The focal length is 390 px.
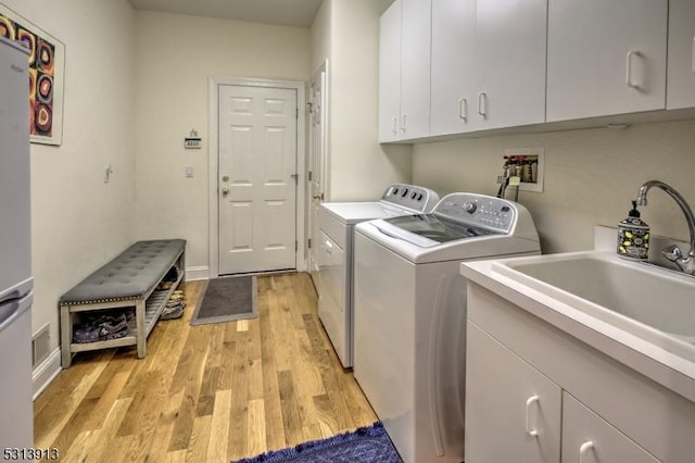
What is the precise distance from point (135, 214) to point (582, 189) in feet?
12.3

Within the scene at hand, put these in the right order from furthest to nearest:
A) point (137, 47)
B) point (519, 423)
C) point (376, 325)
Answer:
point (137, 47), point (376, 325), point (519, 423)

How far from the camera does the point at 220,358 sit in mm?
2400

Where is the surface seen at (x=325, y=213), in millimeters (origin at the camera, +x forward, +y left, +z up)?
(2619, 150, 121)

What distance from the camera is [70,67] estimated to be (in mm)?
2387

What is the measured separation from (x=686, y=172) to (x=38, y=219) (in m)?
2.77

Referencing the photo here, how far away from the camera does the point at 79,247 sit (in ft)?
8.26

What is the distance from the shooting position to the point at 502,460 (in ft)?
3.58

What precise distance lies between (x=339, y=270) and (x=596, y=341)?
5.21 ft

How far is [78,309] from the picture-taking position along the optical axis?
2.28 m

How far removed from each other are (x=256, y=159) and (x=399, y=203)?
6.56ft

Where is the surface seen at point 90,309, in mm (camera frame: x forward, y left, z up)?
(2299, 1521, -460)

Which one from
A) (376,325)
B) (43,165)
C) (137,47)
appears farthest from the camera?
(137,47)

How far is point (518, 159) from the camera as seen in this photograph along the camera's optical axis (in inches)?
71.2

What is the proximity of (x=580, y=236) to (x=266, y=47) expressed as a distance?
356 cm

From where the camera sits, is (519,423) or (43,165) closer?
(519,423)

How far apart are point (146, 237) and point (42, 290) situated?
1838 millimetres

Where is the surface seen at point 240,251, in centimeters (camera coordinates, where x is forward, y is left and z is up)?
(414, 114, -21)

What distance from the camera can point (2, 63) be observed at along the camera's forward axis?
1.08 m

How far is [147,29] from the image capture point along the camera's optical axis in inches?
145

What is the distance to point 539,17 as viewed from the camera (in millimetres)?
1273

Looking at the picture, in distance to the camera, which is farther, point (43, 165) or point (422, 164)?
point (422, 164)

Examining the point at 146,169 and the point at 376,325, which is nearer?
the point at 376,325
